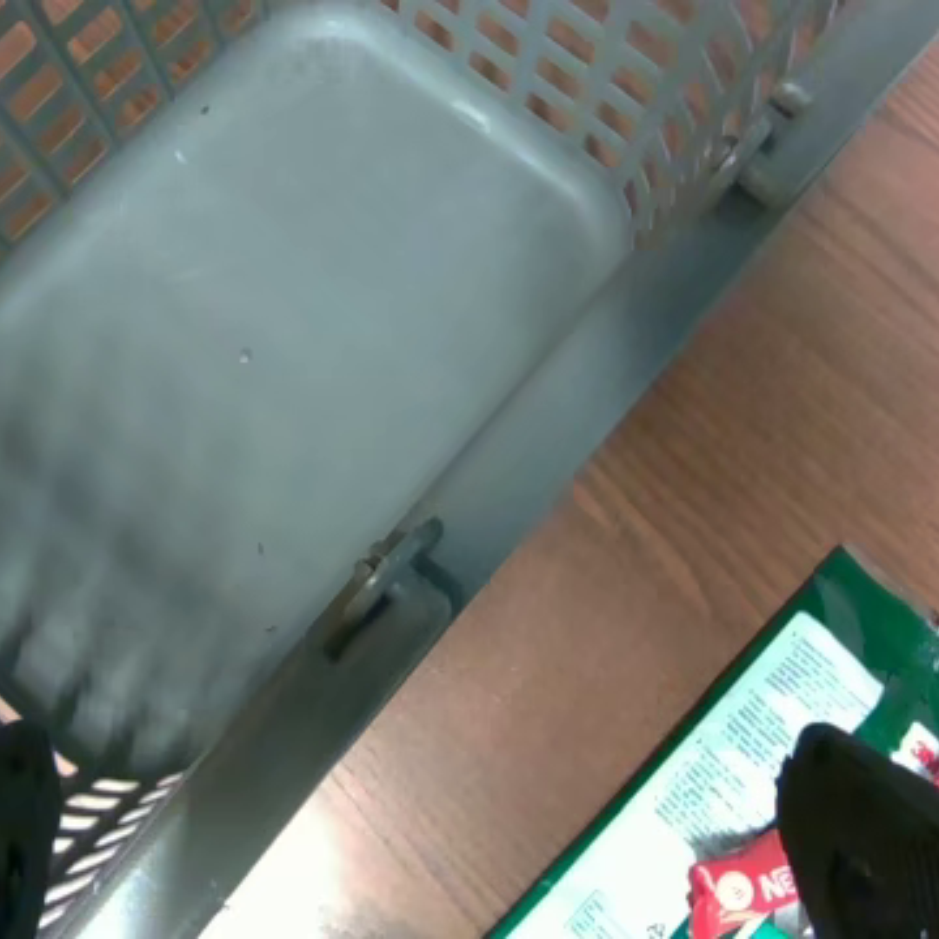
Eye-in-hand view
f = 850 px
Drag the basket at (103, 483) horizontally toward the nearest side edge of the frame. Which of its sides is at the back, left or right?
(a) left
(b) right
Answer:
b
If the image were rotated 180 degrees, which side would the green packet at (856, 663) be on, right or left?
(a) right
(b) left
Answer:
b
If this photo were printed on thin paper and viewed from the front, which side would the green packet at (856, 663) be on, right or left?
(a) left
(b) right
Answer:
b
Compared with panning right, does panning the camera left carry less or more chance of the basket at (103, 483) blocking the middle of the view?
(a) more
(b) less
Answer:
a
